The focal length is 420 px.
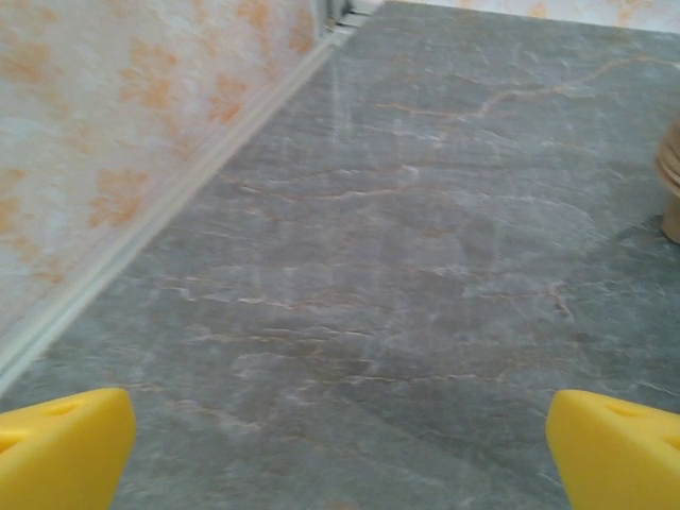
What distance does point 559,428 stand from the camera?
90 mm

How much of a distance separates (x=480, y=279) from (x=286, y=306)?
0.331 ft

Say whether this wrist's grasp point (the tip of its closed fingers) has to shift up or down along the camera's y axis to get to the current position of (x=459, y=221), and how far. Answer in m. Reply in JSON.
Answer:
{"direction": "up", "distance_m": 0.054}

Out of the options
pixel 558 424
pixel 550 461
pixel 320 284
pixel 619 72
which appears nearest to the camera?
pixel 558 424

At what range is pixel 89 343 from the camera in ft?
0.70

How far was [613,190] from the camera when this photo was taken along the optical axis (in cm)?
24.4

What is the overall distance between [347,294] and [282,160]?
119mm

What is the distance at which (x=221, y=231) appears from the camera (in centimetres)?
25.3

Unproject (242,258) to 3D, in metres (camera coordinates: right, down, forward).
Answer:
(-0.052, 0.002, 0.237)

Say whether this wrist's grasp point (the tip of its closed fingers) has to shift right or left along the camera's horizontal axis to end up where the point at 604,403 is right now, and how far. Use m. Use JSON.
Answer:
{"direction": "right", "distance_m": 0.052}

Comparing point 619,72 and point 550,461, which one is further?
point 619,72

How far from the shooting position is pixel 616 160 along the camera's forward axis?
10.18 inches

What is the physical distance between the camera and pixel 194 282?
23.0 centimetres

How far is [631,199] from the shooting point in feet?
0.78

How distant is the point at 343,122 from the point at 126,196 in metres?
0.18

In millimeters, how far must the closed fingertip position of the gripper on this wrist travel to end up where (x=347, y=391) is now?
96

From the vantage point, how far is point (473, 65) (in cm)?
34.1

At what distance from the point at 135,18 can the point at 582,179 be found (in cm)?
31.3

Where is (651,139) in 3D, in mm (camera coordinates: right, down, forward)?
(205, -75, 267)

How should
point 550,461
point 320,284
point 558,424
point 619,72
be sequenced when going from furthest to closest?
point 619,72 > point 320,284 > point 550,461 > point 558,424

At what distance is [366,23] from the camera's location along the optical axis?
0.40 metres

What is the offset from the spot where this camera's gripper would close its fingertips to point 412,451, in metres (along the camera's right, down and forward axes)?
(0.030, 0.044, 0.075)

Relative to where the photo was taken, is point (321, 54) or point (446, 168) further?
point (321, 54)

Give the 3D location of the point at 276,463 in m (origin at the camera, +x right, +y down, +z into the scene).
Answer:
(-0.024, 0.085, 0.170)

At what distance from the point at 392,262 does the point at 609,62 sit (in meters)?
0.26

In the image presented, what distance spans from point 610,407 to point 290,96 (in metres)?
0.31

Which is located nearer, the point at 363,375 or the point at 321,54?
the point at 363,375
